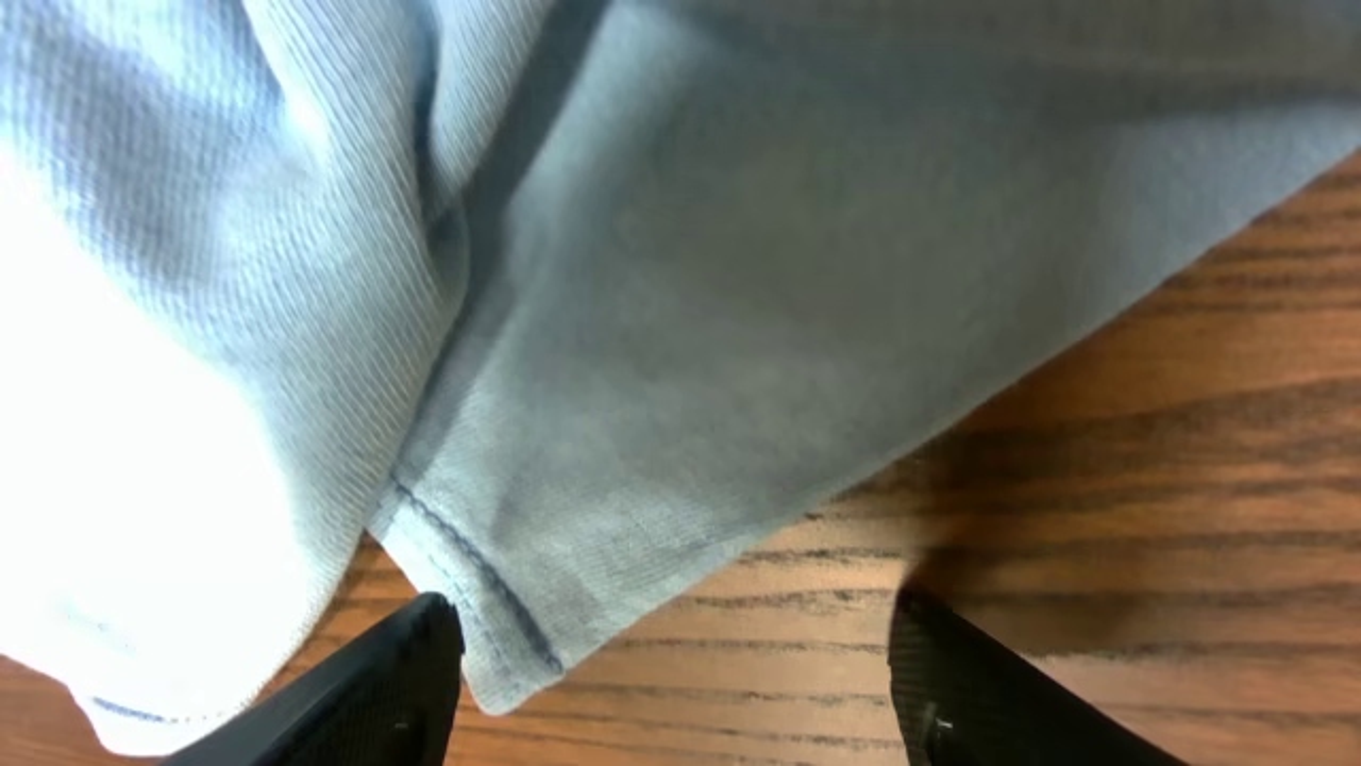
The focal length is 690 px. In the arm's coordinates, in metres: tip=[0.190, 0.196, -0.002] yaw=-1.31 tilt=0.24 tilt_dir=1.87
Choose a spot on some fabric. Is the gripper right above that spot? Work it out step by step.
Fabric: pixel (513, 284)
Spot straight below the gripper: (689, 585)
Offset right in the image ≈ -0.024 m
Offset up in the image ≈ 0.045 m
Image right, in the arm's axes = (cos(yaw), sin(yaw)) = (cos(-1.31), sin(-1.31)) = (0.258, -0.966)
Image up, in the arm's axes = (-sin(yaw), cos(yaw)) = (0.966, 0.258)
Move = offset right · image right + offset up · image up = -0.024 · (0.258, -0.966) + 0.045 · (0.966, 0.258) = (0.037, 0.035) m
Target = tip + move = (0.190, 0.196) + (0.037, 0.035) = (0.227, 0.231) m
Distance to move = √(0.037² + 0.035²) = 0.051 m
Lined up (within 0.02 m)? 0.051 ≥ 0.02, so no
